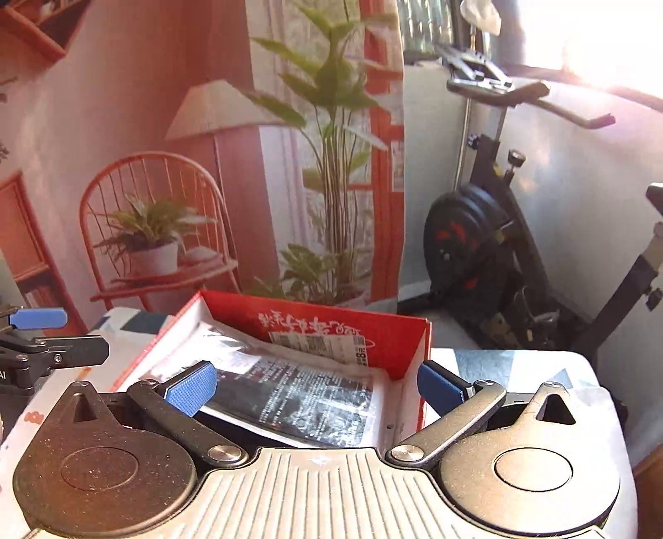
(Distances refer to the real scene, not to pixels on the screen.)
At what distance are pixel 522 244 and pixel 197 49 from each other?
38.78 inches

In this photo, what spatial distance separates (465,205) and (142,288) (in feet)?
3.428

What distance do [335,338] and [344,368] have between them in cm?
4.0

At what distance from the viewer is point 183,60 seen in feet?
1.684

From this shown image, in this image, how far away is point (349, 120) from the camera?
69.6cm

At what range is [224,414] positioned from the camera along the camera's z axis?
0.282m

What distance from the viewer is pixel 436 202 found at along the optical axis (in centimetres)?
107.5

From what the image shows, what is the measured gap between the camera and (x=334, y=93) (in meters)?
0.651

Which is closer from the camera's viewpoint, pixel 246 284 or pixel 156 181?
pixel 156 181

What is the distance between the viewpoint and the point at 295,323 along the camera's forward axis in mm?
390

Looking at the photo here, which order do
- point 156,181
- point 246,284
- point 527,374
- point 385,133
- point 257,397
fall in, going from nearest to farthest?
point 257,397 < point 527,374 < point 156,181 < point 385,133 < point 246,284

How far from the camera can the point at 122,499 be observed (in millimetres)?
36

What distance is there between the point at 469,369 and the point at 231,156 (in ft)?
2.207

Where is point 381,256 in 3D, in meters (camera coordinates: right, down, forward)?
(0.198, -0.103, 0.939)

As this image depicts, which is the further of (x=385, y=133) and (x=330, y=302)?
(x=330, y=302)

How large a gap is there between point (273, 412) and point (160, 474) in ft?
0.839

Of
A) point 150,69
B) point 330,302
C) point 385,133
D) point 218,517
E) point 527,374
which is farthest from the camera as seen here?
point 330,302

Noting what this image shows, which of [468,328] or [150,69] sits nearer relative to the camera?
[150,69]

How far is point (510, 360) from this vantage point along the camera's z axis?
0.422 m

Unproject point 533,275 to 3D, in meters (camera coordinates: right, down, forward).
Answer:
(0.614, -0.040, 0.722)

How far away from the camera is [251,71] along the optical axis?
57.4 cm

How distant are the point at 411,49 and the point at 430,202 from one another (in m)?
0.713

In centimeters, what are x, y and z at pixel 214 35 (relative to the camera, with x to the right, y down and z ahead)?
(-23.1, -58.1, 49.8)
